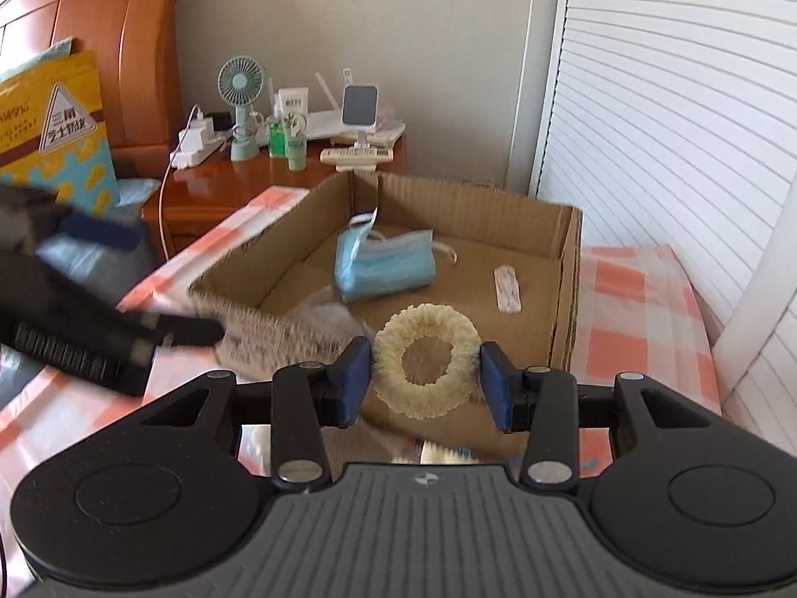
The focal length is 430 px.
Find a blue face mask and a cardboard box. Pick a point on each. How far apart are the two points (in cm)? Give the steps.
Blue face mask: at (369, 267), depth ≈ 33.0 cm
Cardboard box: at (492, 229), depth ≈ 43.2 cm
Difference in the image plane ≈ 11.7 cm
Depth difference = 43.2 − 33.0 = 10.2 cm
Distance = √(difference in the image plane² + depth difference²) = √(11.7² + 10.2²) = 15.5 cm
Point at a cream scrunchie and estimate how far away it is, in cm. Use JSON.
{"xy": [439, 321], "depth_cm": 15.7}
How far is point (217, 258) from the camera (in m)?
0.41
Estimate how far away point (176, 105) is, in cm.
76.8
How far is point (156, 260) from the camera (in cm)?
66.5
